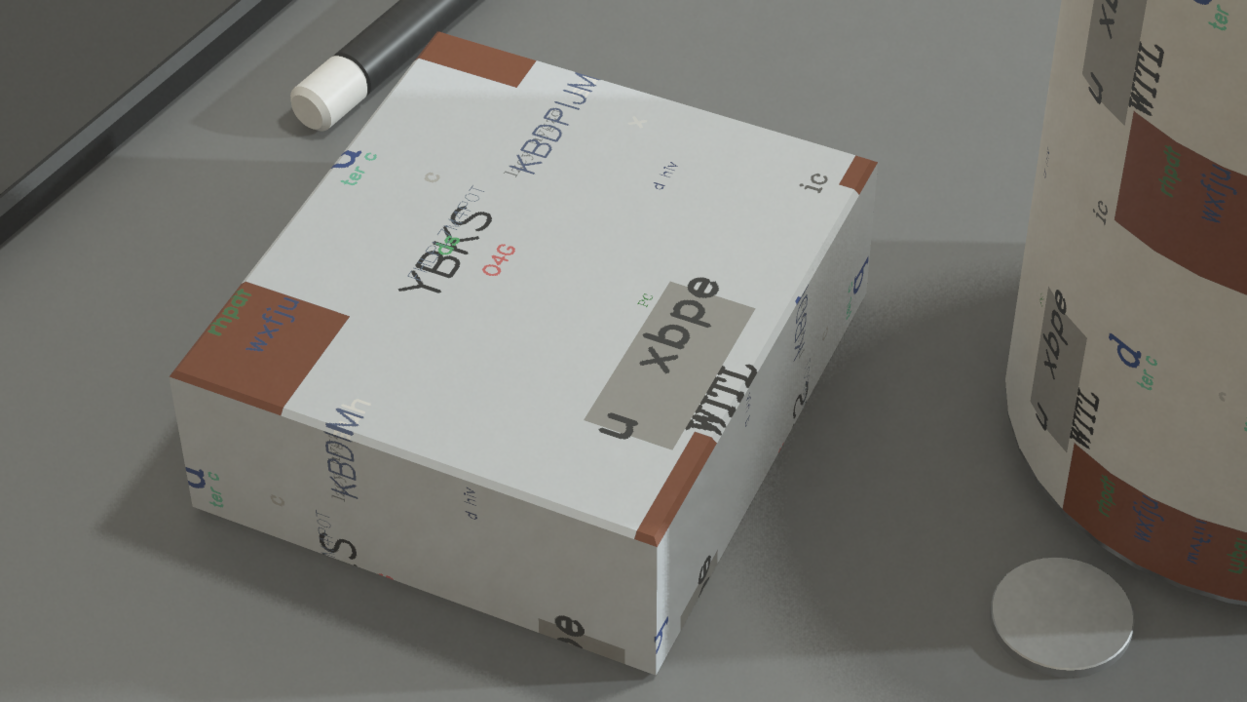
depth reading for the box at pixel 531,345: 36.0cm
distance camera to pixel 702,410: 35.2cm
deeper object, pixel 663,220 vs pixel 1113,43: Pixel 663,220
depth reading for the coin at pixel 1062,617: 36.2cm
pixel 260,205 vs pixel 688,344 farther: Pixel 260,205
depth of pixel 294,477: 36.1cm
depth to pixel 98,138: 42.2cm
